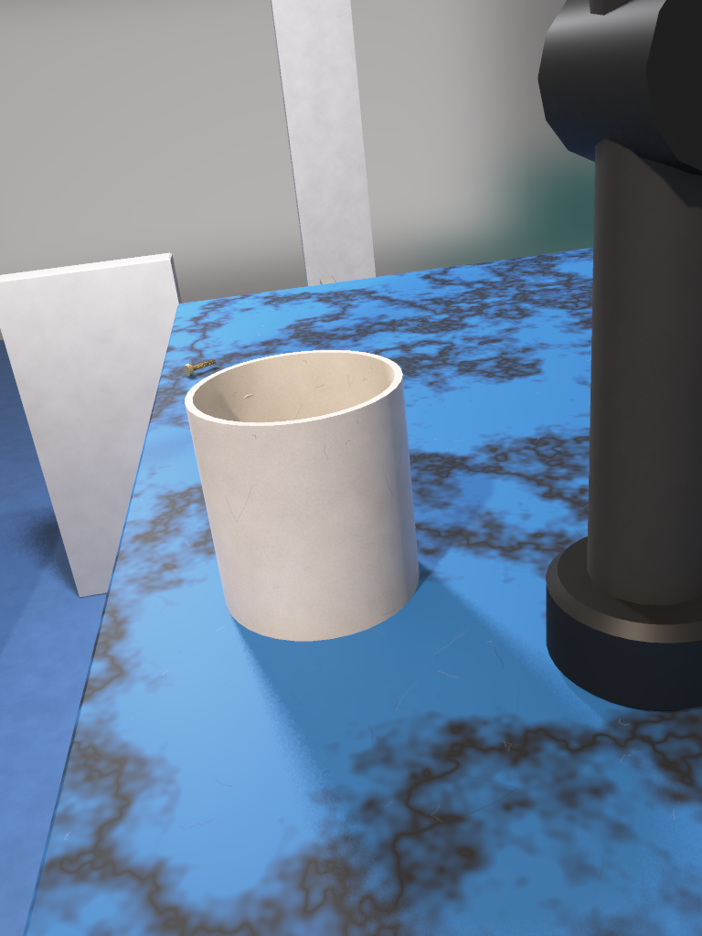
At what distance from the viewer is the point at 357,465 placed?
11.79 inches

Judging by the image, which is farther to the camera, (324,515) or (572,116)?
(324,515)

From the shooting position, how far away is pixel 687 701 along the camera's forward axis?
263mm

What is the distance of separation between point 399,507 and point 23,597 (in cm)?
193.1

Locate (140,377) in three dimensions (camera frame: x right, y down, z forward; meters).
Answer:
(-0.466, -0.199, 1.799)

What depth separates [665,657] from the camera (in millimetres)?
256

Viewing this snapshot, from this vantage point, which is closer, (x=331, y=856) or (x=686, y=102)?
(x=686, y=102)

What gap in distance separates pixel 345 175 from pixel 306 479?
256.5 centimetres

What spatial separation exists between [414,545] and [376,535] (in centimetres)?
3.5

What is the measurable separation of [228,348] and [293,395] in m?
0.371

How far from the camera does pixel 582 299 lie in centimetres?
74.8

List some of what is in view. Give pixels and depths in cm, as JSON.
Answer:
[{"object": "bolt", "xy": [191, 369], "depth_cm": 65.7}]

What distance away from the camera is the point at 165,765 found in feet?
0.891

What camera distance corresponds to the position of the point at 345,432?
0.957ft

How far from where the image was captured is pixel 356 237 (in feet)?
9.046

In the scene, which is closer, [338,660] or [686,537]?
[686,537]

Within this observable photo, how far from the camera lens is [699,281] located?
22.0 cm

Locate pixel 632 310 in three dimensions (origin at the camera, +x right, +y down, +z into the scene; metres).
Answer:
(0.079, -0.044, 0.229)
